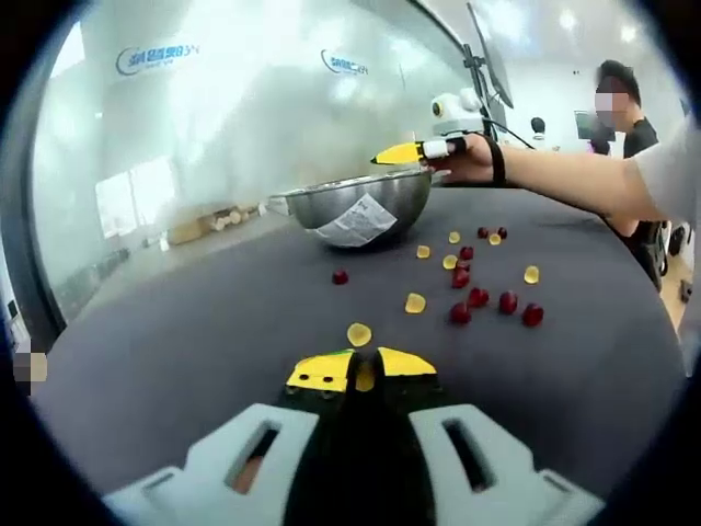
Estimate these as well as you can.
the yellow candy near (x=364, y=376) depth	11.3 cm
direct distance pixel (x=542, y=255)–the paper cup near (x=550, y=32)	not in view
